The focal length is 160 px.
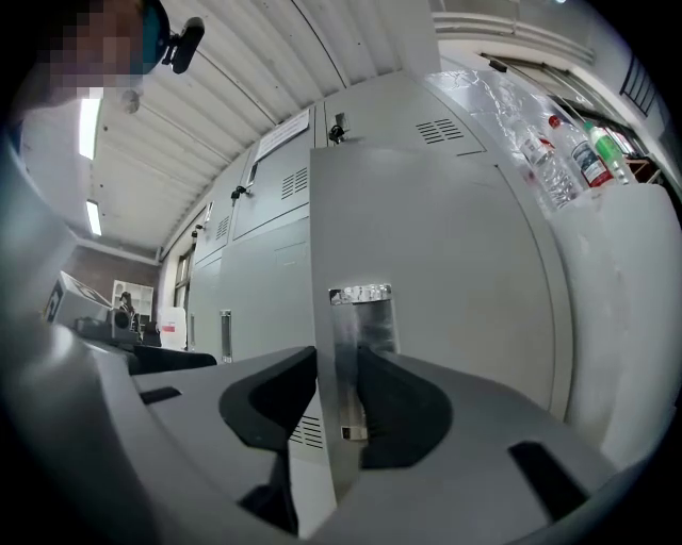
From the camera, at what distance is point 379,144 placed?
0.24 metres

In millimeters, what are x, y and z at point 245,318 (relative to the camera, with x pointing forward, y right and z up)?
(286, -190, -101)

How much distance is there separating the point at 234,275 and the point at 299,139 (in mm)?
384

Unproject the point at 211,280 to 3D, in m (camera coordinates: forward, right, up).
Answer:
(0.385, -0.368, -0.035)

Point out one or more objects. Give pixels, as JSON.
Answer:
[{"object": "recessed handle", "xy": [367, 318]}]

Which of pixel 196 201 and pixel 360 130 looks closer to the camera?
pixel 360 130

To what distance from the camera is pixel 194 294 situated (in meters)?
0.43

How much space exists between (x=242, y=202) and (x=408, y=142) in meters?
0.43

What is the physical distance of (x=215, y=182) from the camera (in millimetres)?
597

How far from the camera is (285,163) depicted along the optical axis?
35.1 centimetres

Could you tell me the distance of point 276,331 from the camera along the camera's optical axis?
246 mm

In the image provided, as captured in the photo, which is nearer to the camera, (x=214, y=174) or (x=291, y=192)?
(x=291, y=192)

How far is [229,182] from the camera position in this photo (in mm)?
495

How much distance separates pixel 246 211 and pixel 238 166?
1.052ft

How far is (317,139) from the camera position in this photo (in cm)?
32.2

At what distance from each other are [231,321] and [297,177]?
1.142 feet

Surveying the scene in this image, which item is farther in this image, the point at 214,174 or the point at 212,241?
the point at 214,174

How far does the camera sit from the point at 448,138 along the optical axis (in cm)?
19.2
